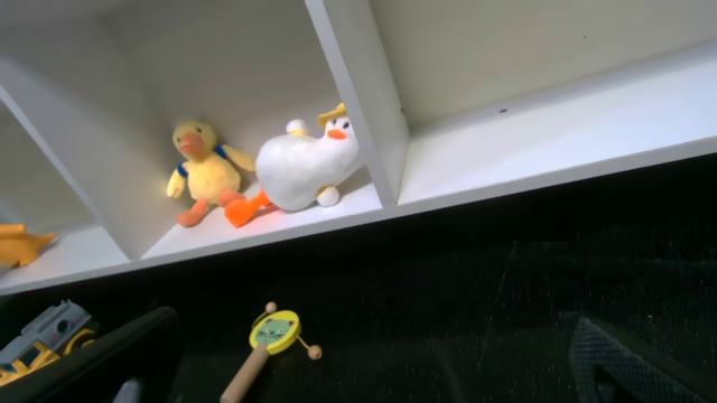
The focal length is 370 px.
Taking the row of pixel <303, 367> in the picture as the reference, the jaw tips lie above it.
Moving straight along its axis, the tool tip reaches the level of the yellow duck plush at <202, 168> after 35.0 centimetres.
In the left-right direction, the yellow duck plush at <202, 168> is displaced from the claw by 20.1 centimetres to the left.
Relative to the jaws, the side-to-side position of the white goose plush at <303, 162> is 5.5 centimetres to the left.
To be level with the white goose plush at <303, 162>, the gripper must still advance 24.7 centimetres.
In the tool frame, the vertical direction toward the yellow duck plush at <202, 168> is down.
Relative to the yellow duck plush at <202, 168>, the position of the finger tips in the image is lower.
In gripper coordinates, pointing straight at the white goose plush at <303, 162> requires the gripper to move down.
